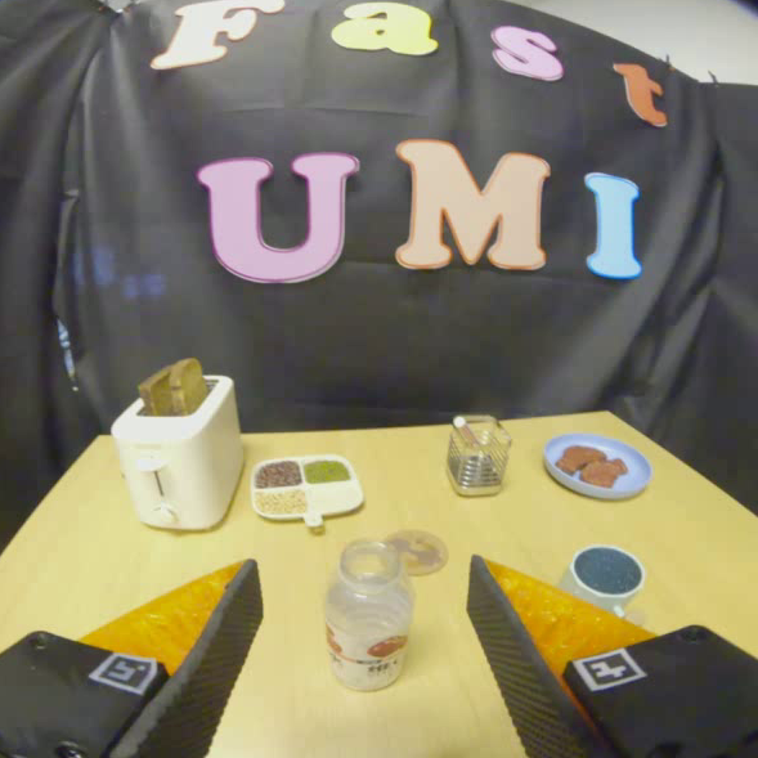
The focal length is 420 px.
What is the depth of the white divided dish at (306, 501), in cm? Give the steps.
True size ≈ 15.4 cm
Opposite edges: (250, 494), (362, 489)
Size in the image = √((362 - 250)² + (494 - 489)²) = 112 px
Depth = focal length × true size / size in the image = 420 × 15.4 / 112 = 57.8 cm
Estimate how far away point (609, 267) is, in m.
0.875
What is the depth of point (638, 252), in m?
0.872
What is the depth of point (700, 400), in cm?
99.6
